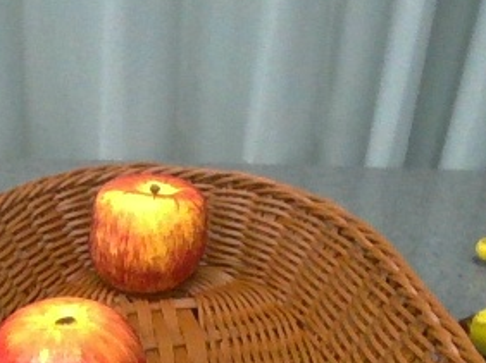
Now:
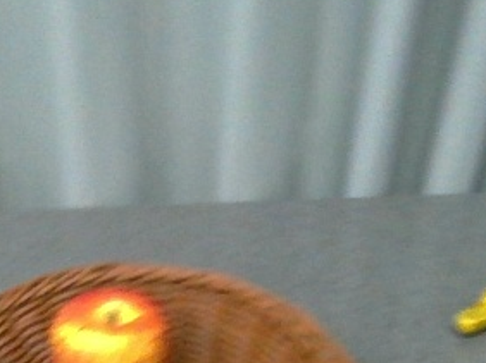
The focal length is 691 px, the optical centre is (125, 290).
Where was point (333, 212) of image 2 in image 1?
[354, 176]
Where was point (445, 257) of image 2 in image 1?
[462, 211]
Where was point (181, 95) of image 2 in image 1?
[213, 64]
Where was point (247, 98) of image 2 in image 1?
[276, 67]
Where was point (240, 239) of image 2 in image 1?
hidden
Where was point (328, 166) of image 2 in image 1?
[348, 144]
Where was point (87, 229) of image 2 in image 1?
hidden
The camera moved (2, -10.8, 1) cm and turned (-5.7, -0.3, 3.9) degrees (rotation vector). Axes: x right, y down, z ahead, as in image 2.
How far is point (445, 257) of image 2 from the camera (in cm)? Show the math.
Match in image 1: (462, 211)
Lens distortion: small
Corrected for the turn = (462, 211) rotated by (5.7, 0.3, -3.9) degrees = (464, 117)
Shift in y = 117 - 257 = -140 px
Pixels from centre = 117 - 290 = -173 px
Depth = (focal length · move down - pixels from centre · move ahead) / shift = (691 · (-10.8) - (-173) · 1) / (-140) = (-7462.8 - (-173)) / (-140) = -7289.8 / (-140) = 52.1 cm
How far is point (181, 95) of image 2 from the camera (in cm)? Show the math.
Match in image 1: (213, 64)
Lens distortion: small
Corrected for the turn = (213, 64) rotated by (5.7, 0.3, -3.9) degrees = (202, -21)
Shift in y = -21 - 95 = -116 px
Pixels from centre = -21 - 290 = -311 px
Depth = (focal length · move down - pixels from centre · move ahead) / shift = (691 · (-10.8) - (-311) · 1) / (-116) = (-7462.8 - (-311)) / (-116) = -7151.8 / (-116) = 61.7 cm
